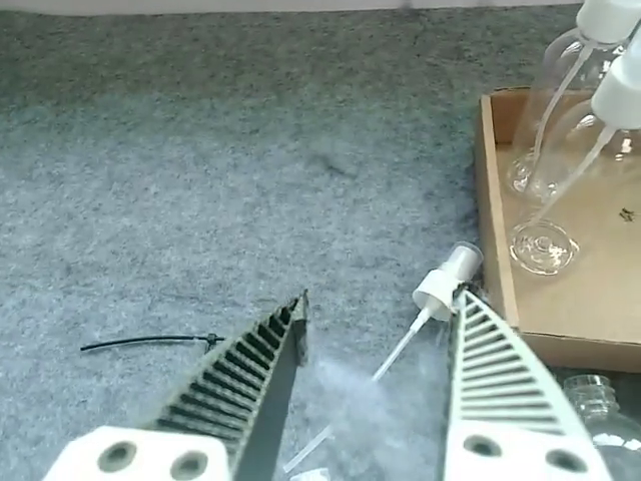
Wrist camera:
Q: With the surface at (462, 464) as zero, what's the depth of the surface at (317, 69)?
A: Approx. 29.9 centimetres
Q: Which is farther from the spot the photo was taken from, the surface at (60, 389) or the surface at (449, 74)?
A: The surface at (449, 74)
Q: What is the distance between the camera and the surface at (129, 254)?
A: Approx. 29.1 centimetres
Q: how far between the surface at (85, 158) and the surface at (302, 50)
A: Approx. 19.5 centimetres
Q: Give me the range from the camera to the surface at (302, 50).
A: Approx. 38.3 centimetres
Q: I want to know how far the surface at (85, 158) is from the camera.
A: Approx. 34.5 centimetres
